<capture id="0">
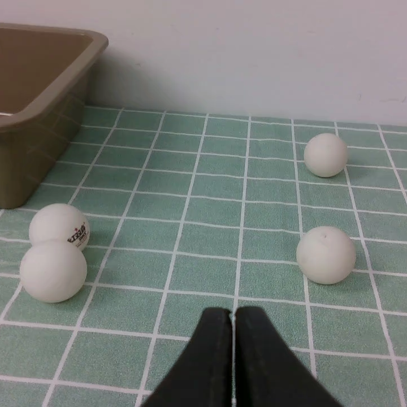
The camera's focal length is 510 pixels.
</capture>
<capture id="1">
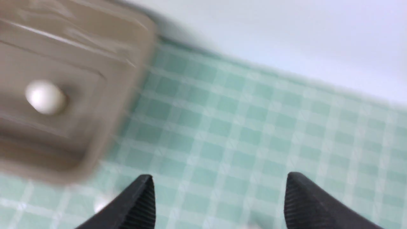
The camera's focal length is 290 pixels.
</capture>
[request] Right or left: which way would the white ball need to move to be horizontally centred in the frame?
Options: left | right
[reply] right
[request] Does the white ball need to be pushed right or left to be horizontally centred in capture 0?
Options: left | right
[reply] left
